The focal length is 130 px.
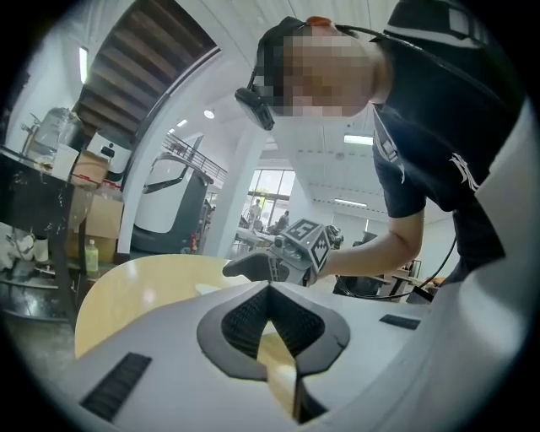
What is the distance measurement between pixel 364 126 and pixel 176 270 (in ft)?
9.108

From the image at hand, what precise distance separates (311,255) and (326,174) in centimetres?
387.5

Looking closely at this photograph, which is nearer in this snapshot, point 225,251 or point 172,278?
point 172,278

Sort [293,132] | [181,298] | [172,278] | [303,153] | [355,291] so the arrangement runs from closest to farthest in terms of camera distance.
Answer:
[181,298] < [172,278] < [355,291] < [293,132] < [303,153]

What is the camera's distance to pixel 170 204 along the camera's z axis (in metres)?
1.117

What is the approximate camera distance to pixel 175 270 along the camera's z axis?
0.288m

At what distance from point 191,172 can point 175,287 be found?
4.525 feet

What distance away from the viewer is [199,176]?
134.6 cm

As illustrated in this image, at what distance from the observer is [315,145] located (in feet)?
8.243

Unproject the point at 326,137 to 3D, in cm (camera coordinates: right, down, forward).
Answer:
(111.0, -155.1, 219.0)

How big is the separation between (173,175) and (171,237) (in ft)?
2.144

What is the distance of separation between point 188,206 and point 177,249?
0.501 metres

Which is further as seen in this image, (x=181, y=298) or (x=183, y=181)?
(x=183, y=181)

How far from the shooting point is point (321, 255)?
22.5cm

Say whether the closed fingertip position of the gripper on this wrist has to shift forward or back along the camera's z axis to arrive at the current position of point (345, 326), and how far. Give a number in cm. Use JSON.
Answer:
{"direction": "back", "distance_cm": 6.1}

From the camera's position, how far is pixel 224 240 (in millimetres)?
1313

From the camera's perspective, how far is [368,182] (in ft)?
10.180

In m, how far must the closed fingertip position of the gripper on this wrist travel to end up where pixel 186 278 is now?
0.305

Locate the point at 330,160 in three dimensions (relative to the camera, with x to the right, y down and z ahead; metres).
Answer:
(1.378, -1.269, 2.641)

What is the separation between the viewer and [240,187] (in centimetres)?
137.3

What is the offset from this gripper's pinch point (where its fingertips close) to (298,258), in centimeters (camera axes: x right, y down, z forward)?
(4.1, 2.2, 10.5)

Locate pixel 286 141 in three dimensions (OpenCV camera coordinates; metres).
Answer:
(0.328, -1.506, 2.351)

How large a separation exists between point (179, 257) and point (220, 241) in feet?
3.065

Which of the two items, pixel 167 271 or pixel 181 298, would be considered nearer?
pixel 181 298

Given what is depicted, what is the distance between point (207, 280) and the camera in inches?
12.35

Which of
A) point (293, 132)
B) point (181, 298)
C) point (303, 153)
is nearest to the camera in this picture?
point (181, 298)

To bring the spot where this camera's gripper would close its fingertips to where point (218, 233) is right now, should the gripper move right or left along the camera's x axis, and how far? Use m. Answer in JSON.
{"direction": "left", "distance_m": 0.551}
